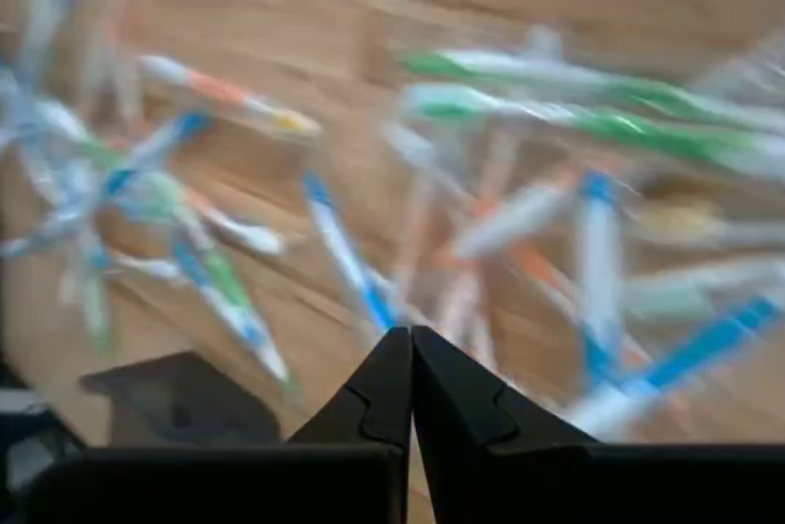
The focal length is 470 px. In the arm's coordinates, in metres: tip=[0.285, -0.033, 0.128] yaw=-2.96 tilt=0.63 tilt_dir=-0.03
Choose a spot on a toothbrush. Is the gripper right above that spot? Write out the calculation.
Toothbrush: at (351, 267)
Spot straight below the gripper: (565, 244)
Error right in the image ~ -0.121 m
Error up in the image ~ -0.028 m
Image right, in the arm's axes = (cos(yaw), sin(yaw)) = (cos(-2.96), sin(-2.96)) = (-0.984, -0.181)
Image up, in the arm's axes = (-sin(yaw), cos(yaw)) = (0.181, -0.984)
Move = error right * image right + error up * image up = -0.121 * (-0.984, -0.181) + (-0.028) * (0.181, -0.984) = (0.114, 0.049) m
Goal = tip + move = (0.285, -0.033) + (0.114, 0.049) = (0.399, 0.016) m
Distance to move = sqrt(0.114**2 + 0.049**2) = 0.124 m
Lined up (within 0.02 m)? 0.124 >= 0.02, so no
